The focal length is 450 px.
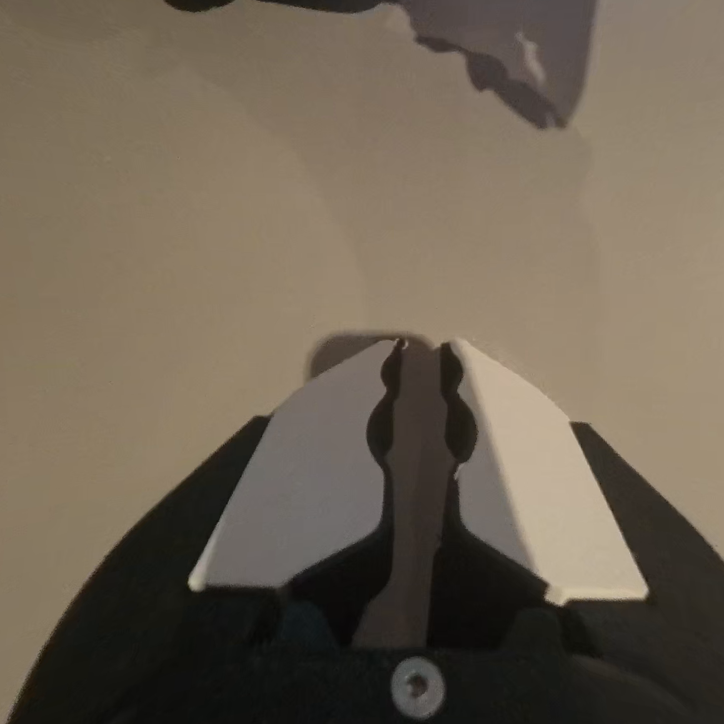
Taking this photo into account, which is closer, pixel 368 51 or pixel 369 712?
pixel 369 712

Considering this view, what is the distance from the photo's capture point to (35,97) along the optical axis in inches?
8.86

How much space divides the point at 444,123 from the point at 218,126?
0.330 feet

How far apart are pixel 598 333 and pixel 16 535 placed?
0.219 meters

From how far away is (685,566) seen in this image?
0.194 feet

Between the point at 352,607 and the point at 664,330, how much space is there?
0.534 ft

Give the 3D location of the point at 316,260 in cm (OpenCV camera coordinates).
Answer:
(-1.6, -4.0, 18.8)

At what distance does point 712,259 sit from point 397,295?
13.5cm

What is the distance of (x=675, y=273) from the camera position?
172 millimetres

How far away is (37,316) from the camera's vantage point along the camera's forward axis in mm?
190

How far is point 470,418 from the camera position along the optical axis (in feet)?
0.305

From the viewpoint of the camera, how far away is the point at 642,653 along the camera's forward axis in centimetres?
5.0

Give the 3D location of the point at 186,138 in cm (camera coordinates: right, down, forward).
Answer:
(-7.3, -9.7, 21.2)

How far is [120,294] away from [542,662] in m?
0.191

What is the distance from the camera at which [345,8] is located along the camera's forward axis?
23.1 centimetres

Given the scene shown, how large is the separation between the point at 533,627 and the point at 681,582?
0.024 m

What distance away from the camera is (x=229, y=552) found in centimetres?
7.0

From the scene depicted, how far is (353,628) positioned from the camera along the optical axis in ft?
0.467

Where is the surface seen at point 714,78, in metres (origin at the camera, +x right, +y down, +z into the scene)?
(0.173, -0.138, 0.201)
